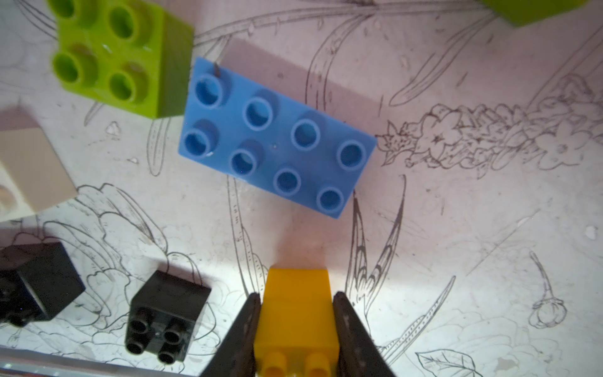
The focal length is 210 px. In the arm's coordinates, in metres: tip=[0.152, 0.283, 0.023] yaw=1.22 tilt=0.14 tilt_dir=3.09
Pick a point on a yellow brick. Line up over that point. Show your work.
Yellow brick: at (295, 314)
Spot straight below the gripper: (297, 305)
Offset right in the picture ≈ -0.001 m
Offset up in the picture ≈ 0.005 m, ignoring height (the point only appears below the landing spot because of the viewpoint)
Picture right, in the arm's axes = (cos(yaw), sin(yaw)) = (cos(1.22), sin(1.22)) = (0.344, 0.939)
Picture up, in the arm's axes = (-sin(yaw), cos(yaw)) = (-0.939, 0.344)
Move = offset right × picture right + offset up × picture up = -0.001 × (0.344, 0.939) + 0.005 × (-0.939, 0.344) = (-0.005, 0.001) m
New position = tip + move = (0.152, 0.283) + (-0.005, 0.001) = (0.147, 0.284) m
Distance to move = √((-0.005)² + 0.001²) = 0.005 m
Lined up already (within 0.02 m)? 0.005 < 0.02, so yes
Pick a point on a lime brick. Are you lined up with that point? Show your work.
Lime brick: at (121, 56)
Spot straight below the gripper: (297, 305)
Offset right in the picture ≈ -0.055 m
Offset up in the picture ≈ 0.092 m
Picture right, in the arm's axes = (cos(yaw), sin(yaw)) = (cos(1.22), sin(1.22)) = (0.344, 0.939)
Picture up, in the arm's axes = (-sin(yaw), cos(yaw)) = (-0.939, 0.344)
Move = offset right × picture right + offset up × picture up = -0.055 × (0.344, 0.939) + 0.092 × (-0.939, 0.344) = (-0.105, -0.020) m
New position = tip + move = (0.152, 0.283) + (-0.105, -0.020) = (0.047, 0.263) m
Distance to move = √((-0.105)² + (-0.020)²) = 0.107 m
Lined up (within 0.02 m)? 0.107 ≥ 0.02, so no
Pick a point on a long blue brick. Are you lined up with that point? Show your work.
Long blue brick: at (277, 141)
Spot straight below the gripper: (297, 305)
Offset right in the picture ≈ -0.007 m
Offset up in the picture ≈ 0.069 m
Picture right, in the arm's axes = (cos(yaw), sin(yaw)) = (cos(1.22), sin(1.22)) = (0.344, 0.939)
Picture up, in the arm's axes = (-sin(yaw), cos(yaw)) = (-0.939, 0.344)
Move = offset right × picture right + offset up × picture up = -0.007 × (0.344, 0.939) + 0.069 × (-0.939, 0.344) = (-0.067, 0.017) m
New position = tip + move = (0.152, 0.283) + (-0.067, 0.017) = (0.085, 0.300) m
Distance to move = √((-0.067)² + 0.017²) = 0.069 m
Lined up (within 0.02 m)? 0.069 ≥ 0.02, so no
